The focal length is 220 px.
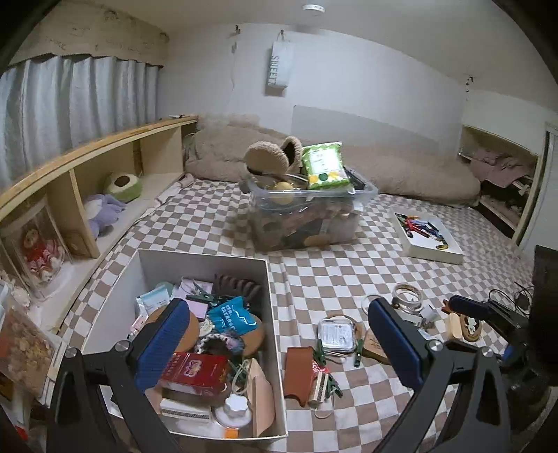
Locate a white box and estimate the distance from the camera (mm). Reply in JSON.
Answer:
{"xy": [206, 257], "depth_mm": 386}

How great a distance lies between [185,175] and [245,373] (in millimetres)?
962

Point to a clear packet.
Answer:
[334, 333]

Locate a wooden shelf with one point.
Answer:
(87, 181)

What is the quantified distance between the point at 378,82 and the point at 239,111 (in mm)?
923

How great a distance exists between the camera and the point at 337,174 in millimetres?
526

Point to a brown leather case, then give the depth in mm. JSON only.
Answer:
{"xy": [298, 375], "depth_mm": 301}

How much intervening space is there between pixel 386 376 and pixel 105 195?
3.072ft

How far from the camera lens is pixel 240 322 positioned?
0.324m

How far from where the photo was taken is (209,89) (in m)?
1.023

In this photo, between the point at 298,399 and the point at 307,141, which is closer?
the point at 298,399

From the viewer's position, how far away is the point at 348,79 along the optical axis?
999mm

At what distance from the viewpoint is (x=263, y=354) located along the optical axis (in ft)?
1.037

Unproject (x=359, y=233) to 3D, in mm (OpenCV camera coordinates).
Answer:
(296, -21, 736)

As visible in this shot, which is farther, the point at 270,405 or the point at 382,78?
the point at 382,78

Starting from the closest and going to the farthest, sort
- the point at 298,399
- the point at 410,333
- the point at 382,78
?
the point at 410,333 < the point at 298,399 < the point at 382,78

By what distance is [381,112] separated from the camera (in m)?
1.109

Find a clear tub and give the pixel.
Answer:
[307,216]

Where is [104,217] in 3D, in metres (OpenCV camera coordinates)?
(-0.518, -0.065, 0.487)

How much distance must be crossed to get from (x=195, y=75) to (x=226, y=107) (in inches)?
12.53

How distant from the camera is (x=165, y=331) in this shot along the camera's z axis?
80 millimetres

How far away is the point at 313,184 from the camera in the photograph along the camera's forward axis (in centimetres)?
53.6
